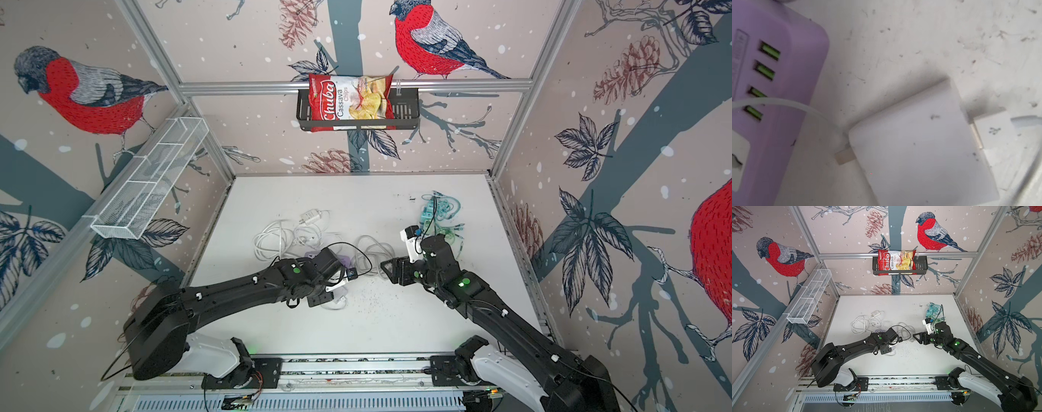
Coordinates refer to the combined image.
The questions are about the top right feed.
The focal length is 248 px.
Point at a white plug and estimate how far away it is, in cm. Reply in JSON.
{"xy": [923, 156], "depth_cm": 10.5}
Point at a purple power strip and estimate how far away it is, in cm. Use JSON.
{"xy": [751, 136], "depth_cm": 13.0}
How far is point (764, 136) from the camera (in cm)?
12.7
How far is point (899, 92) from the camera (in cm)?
13.0
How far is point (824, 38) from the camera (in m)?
0.132
